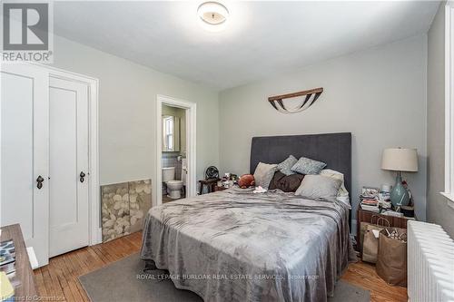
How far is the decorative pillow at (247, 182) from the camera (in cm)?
322.7
